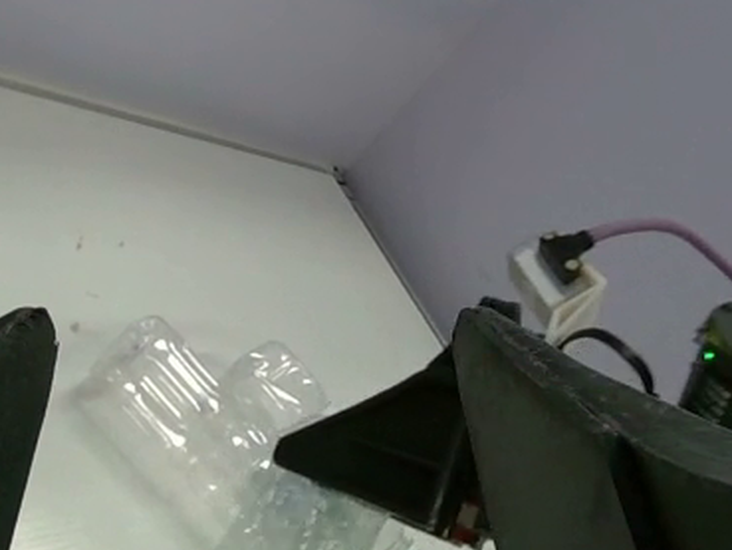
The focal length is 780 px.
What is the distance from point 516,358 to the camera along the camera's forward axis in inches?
4.55

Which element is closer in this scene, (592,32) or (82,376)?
(82,376)

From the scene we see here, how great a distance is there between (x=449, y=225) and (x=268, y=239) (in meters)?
0.278

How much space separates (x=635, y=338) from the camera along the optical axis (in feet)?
2.784

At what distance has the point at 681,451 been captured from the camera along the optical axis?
8.2cm

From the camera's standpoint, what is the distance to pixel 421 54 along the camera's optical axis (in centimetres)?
98.0

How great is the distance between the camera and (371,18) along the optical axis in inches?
35.03

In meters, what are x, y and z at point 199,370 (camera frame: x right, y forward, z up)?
(-0.129, 0.593, -0.073)

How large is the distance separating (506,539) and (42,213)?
556mm

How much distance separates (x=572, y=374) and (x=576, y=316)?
11.27 inches

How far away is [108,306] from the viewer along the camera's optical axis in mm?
577

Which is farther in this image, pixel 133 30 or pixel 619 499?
pixel 133 30

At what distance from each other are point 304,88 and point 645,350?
478 mm

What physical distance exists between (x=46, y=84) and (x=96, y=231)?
19.9 cm

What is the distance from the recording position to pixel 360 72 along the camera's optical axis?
95.1cm

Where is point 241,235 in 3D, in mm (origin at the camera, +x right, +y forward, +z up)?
(-127, 778, 40)

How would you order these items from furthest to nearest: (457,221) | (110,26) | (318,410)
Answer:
(457,221), (110,26), (318,410)

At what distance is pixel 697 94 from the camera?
827 mm

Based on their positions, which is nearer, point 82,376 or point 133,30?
point 82,376

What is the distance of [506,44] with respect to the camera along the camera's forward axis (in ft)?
3.165

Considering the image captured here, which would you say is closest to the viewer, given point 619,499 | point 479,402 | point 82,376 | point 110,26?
point 619,499

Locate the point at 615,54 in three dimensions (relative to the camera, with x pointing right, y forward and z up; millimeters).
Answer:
(275, 881, 245)

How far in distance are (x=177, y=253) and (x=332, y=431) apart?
38.2 cm
